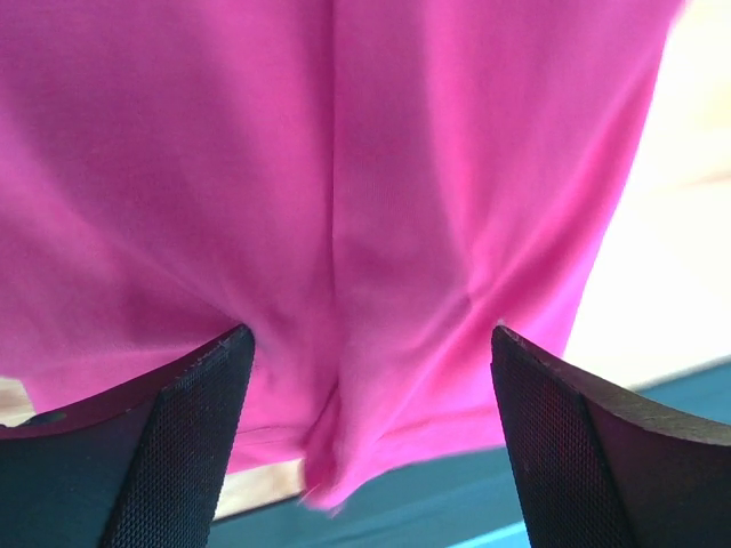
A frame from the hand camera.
Seen from the camera, the pink cloth seen at 367,182 lies at a depth of 12.0 centimetres.
